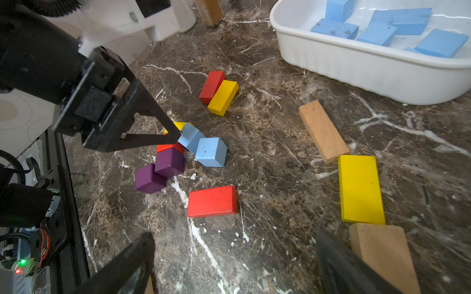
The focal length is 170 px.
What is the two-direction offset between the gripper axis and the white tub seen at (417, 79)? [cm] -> 16.9 centimeters to the right, then 7.2 centimeters up
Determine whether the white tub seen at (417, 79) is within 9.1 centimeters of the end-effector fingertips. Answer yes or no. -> no
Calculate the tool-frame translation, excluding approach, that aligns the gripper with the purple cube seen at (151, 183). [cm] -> 11.8 centimeters to the left, then 5.8 centimeters down
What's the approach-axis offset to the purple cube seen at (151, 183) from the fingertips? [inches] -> 4.7 inches
